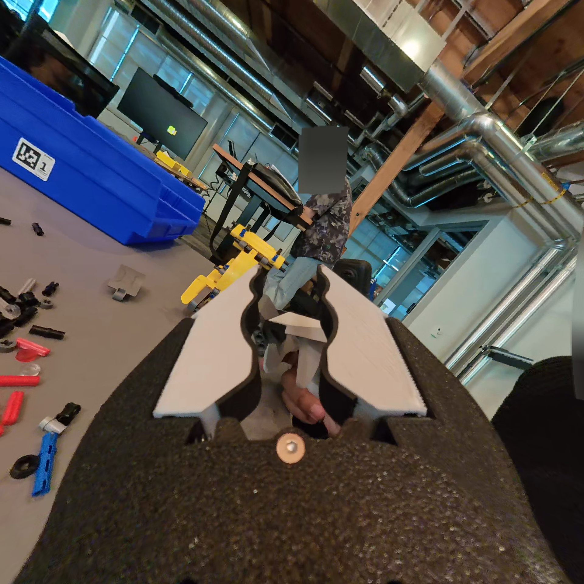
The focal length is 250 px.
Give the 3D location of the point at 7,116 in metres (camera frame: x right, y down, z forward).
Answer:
(-0.324, -0.200, 0.279)

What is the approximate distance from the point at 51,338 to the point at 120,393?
0.136 metres

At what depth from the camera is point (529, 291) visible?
2469 millimetres

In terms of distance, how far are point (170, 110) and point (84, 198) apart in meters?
6.027

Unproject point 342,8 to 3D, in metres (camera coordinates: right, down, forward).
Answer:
(0.405, -2.293, 1.983)

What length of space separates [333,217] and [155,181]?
1.731m

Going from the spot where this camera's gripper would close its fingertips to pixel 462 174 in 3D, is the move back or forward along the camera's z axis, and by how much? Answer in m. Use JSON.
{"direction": "forward", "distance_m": 2.735}

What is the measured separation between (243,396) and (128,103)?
662.7 centimetres

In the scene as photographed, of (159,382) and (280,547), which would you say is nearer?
(280,547)

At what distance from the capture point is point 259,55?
385.5 centimetres

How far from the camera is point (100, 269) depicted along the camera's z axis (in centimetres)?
25.2

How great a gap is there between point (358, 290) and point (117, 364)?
238mm

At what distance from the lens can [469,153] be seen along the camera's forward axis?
2221 millimetres

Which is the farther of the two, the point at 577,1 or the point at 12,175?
the point at 577,1

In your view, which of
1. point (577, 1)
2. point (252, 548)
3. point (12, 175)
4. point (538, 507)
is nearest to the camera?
point (252, 548)

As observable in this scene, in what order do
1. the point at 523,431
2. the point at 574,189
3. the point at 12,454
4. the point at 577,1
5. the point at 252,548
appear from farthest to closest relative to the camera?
the point at 574,189 > the point at 577,1 > the point at 523,431 > the point at 12,454 > the point at 252,548

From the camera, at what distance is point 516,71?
217.3cm

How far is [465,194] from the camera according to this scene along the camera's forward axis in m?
3.295

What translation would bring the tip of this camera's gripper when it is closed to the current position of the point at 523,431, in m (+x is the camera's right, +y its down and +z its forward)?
(0.222, 0.148, 0.082)

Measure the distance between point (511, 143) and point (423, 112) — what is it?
997 millimetres

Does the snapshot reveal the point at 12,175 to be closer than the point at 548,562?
No

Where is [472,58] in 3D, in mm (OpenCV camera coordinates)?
(1762, -2286, 2396)

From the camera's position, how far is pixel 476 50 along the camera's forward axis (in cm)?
238.0

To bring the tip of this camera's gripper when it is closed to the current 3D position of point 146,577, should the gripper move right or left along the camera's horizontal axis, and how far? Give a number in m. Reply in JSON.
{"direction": "left", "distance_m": 0.022}

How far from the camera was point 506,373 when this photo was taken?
226.5cm

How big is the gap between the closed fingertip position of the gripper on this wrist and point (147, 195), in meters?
0.263

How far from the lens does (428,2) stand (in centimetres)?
228.5
